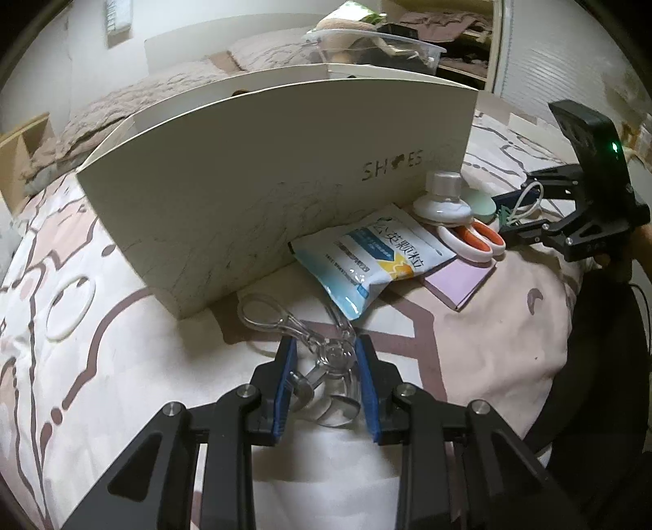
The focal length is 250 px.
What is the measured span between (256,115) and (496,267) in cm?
18.6

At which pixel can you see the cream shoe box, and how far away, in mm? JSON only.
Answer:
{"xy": [253, 196], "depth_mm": 121}

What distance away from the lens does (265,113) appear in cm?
9.3

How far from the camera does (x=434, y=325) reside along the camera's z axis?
131 mm

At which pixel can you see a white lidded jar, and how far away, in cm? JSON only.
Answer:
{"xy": [442, 200], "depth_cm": 16.7}

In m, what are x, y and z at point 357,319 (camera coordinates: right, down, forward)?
(0.019, 0.022, 0.137)

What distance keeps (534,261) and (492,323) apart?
0.091 metres

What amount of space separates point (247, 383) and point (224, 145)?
0.115m

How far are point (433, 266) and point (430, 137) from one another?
10.7cm

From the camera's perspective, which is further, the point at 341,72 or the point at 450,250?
the point at 341,72

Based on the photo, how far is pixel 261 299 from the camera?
5.94 inches

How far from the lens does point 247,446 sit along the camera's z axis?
0.187 ft

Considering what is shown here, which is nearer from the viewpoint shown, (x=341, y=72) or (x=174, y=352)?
(x=174, y=352)

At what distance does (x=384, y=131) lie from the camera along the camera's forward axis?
13.7 cm

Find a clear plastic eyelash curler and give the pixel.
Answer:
(322, 359)

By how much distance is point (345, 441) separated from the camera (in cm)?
9.7

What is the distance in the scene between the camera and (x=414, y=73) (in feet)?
0.648

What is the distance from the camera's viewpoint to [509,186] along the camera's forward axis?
23.9 centimetres

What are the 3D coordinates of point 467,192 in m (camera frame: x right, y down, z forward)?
(0.145, -0.087, 0.211)

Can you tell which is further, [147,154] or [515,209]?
[515,209]

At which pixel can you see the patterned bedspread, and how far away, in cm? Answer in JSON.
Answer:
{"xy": [122, 387], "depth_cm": 10.7}
